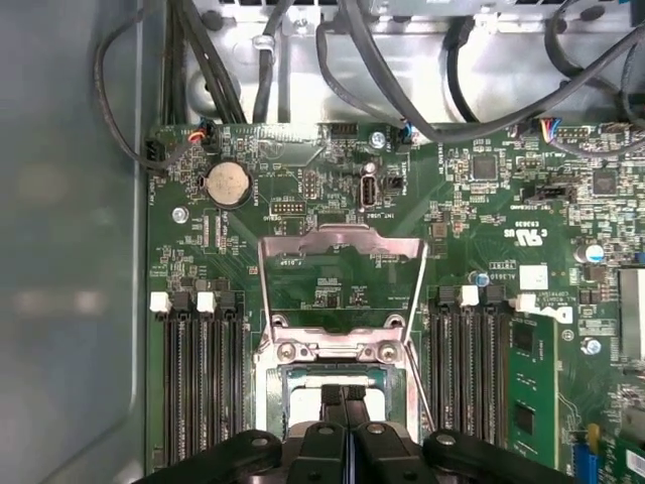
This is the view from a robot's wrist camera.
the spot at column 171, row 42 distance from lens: 0.208 metres
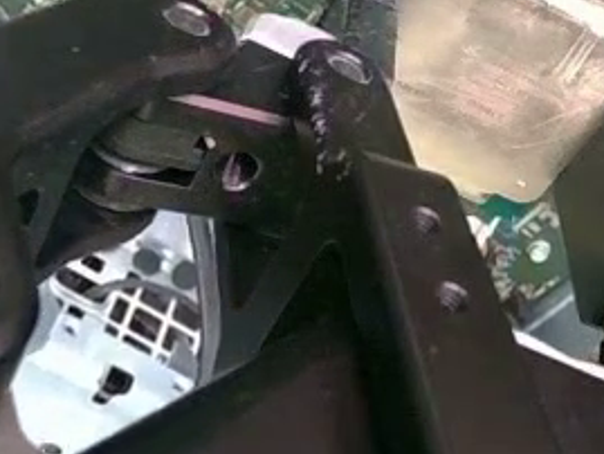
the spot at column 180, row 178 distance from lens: 0.107 metres
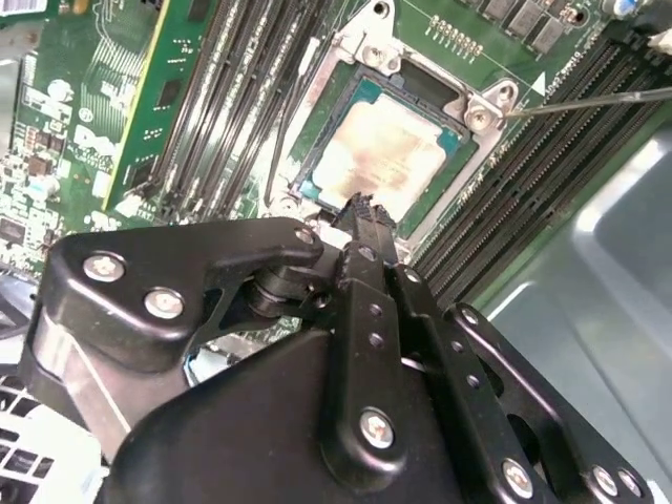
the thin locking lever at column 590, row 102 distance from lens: 0.122 metres
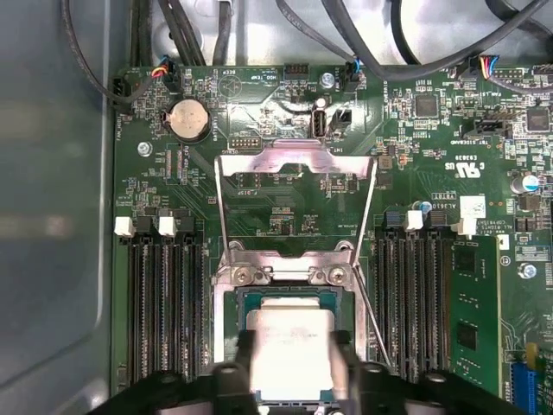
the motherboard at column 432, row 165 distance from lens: 0.176 metres
